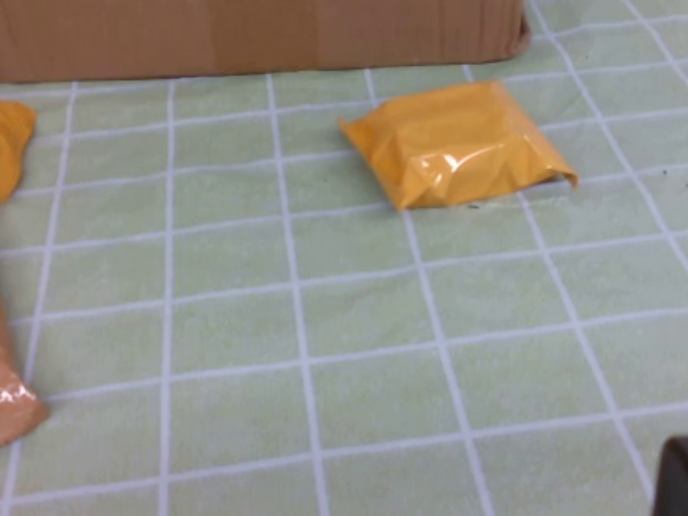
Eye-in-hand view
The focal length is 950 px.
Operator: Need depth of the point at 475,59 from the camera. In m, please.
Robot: 0.467
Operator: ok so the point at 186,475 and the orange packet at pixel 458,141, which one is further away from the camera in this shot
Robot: orange packet at pixel 458,141
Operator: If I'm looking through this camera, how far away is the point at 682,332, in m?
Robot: 0.332
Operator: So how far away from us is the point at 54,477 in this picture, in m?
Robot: 0.300
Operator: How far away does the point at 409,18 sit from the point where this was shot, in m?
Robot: 0.450
